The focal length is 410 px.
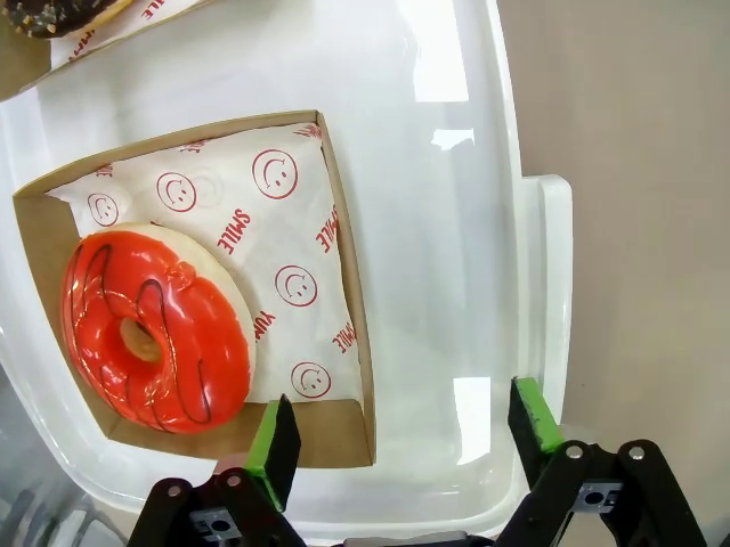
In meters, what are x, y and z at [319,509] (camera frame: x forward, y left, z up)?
(0.201, 0.024, -0.126)

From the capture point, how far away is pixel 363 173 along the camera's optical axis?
0.14 m

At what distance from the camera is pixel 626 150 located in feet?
0.43

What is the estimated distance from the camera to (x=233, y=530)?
0.292 ft

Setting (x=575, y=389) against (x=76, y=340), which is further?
(x=575, y=389)

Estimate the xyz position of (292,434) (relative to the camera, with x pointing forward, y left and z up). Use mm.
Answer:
(133, 24, -53)

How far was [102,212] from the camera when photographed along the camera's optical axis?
0.16m

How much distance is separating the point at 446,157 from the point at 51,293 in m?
0.17

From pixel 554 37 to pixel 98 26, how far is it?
0.18 metres

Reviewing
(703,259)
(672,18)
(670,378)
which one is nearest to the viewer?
(672,18)

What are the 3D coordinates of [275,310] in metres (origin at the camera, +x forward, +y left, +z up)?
(0.166, 0.036, -0.013)

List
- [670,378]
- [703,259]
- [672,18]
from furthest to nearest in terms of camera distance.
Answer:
1. [670,378]
2. [703,259]
3. [672,18]

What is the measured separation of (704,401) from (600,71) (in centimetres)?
18.8

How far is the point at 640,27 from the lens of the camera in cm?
11.3

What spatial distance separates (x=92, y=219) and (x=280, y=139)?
9.8cm

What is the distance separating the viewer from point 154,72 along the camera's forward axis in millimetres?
134

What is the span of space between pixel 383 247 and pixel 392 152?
35 mm

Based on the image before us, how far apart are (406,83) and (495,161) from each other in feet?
0.13

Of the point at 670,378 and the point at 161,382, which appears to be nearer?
the point at 161,382

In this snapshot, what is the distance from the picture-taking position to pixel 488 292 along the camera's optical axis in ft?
0.49

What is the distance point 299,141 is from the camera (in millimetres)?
138

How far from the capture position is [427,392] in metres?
0.17
